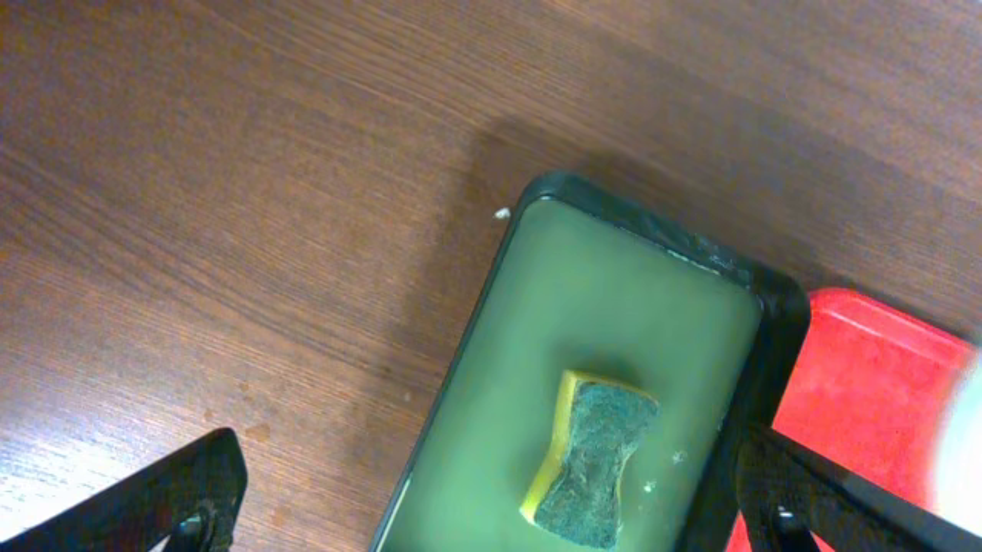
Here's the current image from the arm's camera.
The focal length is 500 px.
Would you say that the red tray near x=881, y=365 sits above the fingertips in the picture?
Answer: yes
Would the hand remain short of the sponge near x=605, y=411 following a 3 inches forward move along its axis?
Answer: yes
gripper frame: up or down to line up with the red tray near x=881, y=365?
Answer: down
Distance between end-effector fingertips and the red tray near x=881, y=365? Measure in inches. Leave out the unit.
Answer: 14.2
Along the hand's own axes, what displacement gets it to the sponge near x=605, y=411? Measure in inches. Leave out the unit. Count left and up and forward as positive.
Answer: (-2.6, -5.0, 6.1)
